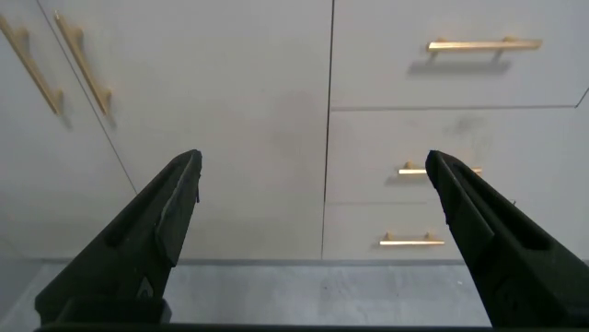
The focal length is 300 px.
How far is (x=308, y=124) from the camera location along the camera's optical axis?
49.2 cm

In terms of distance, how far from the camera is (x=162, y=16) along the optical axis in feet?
1.293

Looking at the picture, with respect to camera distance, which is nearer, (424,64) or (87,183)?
(424,64)

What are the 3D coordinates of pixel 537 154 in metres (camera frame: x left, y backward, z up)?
(-0.431, -0.530, 0.020)

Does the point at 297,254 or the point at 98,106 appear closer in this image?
the point at 98,106

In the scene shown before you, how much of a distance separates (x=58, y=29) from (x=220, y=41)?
22.3 centimetres

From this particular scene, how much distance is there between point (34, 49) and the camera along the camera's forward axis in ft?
1.414

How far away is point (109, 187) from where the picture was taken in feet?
2.005

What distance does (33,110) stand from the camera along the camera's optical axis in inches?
19.62

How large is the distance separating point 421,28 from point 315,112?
185mm

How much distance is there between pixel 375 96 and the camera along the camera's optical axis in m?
0.458

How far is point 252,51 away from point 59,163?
17.64 inches

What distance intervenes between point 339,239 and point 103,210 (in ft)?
1.712

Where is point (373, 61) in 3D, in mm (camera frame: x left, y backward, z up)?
(-112, -425, 146)

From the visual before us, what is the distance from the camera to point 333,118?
1.586 feet

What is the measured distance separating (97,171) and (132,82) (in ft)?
0.755

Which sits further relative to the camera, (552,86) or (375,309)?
(375,309)

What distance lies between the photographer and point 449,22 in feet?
1.287

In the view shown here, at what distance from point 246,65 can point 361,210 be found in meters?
0.362

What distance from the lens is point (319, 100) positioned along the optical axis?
0.463 m

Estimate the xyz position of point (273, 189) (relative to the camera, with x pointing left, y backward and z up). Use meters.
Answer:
(0.038, -0.586, -0.046)
